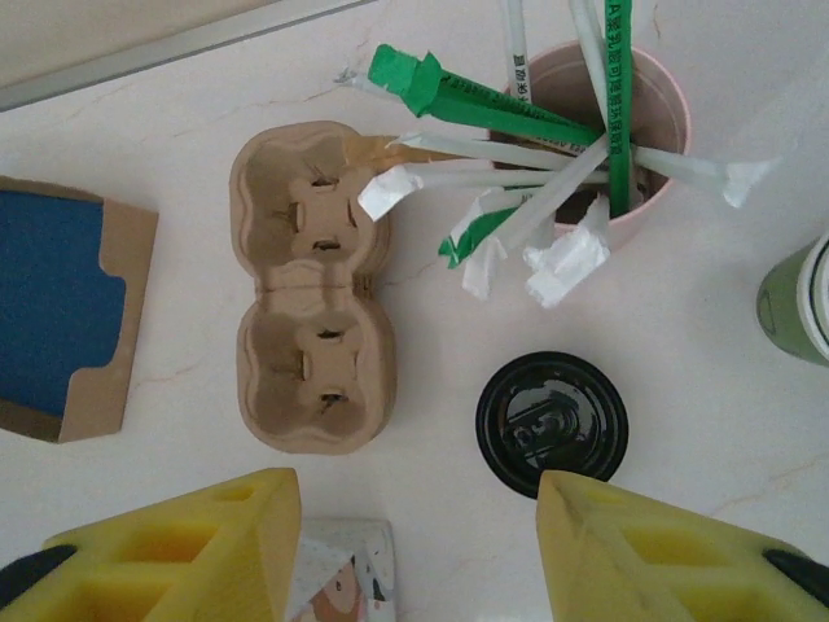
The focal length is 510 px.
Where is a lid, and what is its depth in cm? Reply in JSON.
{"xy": [553, 423], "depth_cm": 32.4}
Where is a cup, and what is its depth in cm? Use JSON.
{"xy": [803, 302], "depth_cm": 22.1}
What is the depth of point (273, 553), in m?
0.080
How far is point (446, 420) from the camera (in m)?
0.374
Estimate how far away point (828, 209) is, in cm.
30.8
